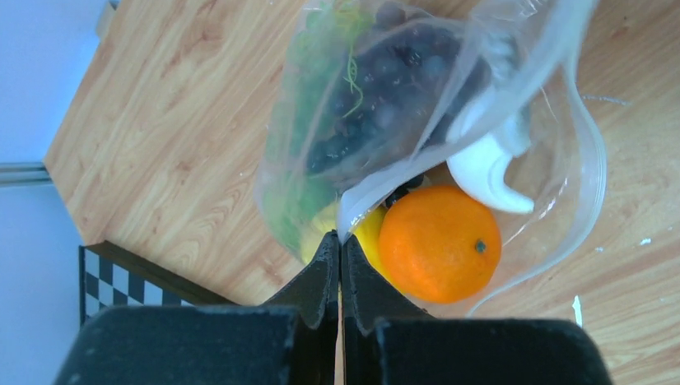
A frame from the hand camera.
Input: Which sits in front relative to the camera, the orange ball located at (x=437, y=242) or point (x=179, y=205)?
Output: orange ball located at (x=437, y=242)
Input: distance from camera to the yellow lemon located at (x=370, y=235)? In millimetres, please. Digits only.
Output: 258
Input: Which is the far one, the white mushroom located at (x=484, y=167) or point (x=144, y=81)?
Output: point (x=144, y=81)
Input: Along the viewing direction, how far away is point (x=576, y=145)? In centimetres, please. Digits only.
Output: 24.9
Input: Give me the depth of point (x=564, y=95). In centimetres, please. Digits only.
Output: 24.7
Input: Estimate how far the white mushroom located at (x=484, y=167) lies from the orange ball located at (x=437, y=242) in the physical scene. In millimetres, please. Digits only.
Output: 59
